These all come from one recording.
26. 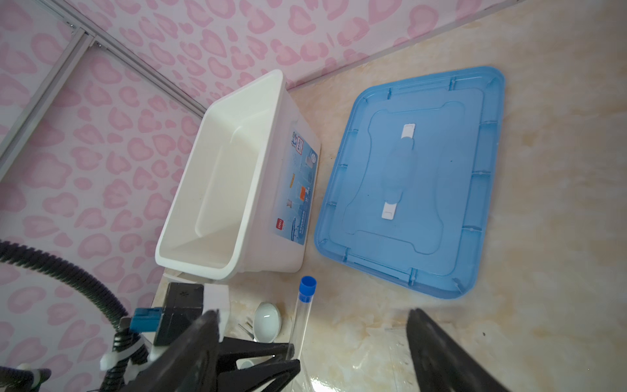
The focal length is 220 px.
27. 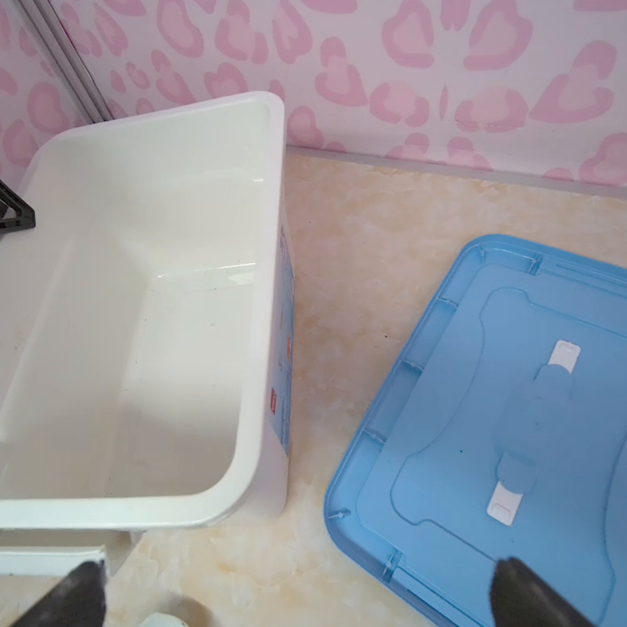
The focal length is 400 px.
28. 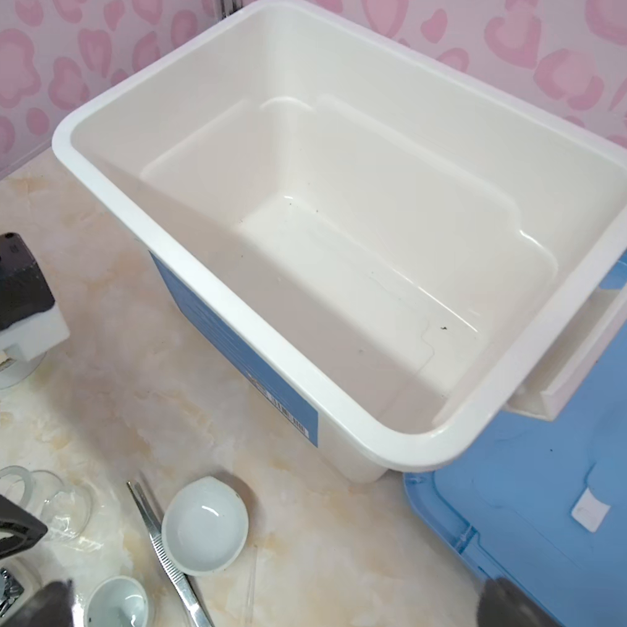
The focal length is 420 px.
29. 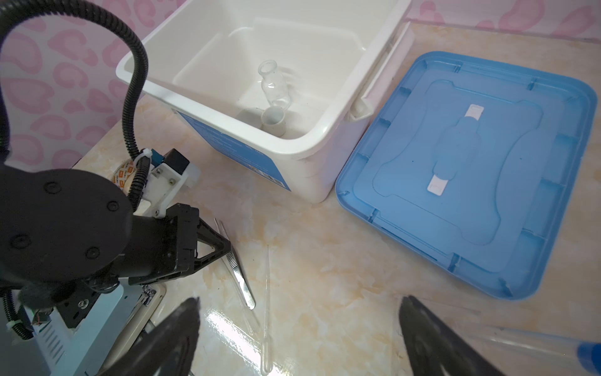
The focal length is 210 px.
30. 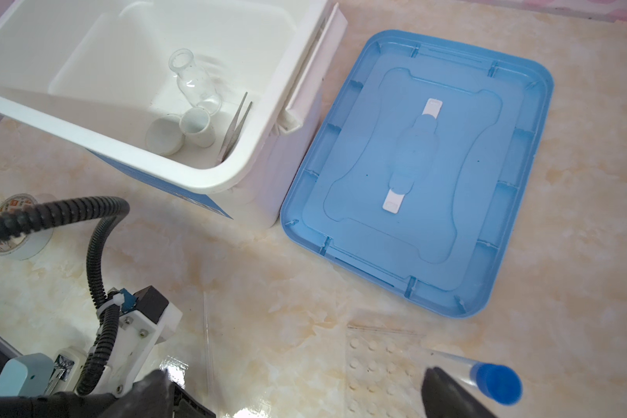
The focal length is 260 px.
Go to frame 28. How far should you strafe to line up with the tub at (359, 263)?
Just about 93mm to the right.
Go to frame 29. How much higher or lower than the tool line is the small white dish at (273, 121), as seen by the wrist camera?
About 17mm up.
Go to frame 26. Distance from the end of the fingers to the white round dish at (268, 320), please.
The white round dish at (268, 320) is 356mm away.
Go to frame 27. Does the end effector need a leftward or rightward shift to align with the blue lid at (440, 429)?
That's right.
